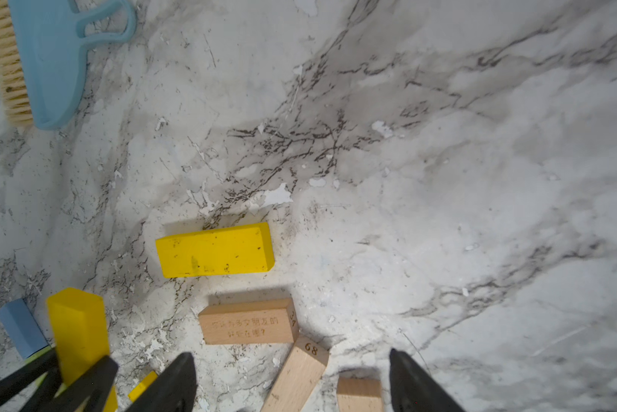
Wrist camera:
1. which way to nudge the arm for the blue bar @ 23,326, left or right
Left
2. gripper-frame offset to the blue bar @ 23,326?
Left 29.7 centimeters / down 13.5 centimeters / forward 14.1 centimeters
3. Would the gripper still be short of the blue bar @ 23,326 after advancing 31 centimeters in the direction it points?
No
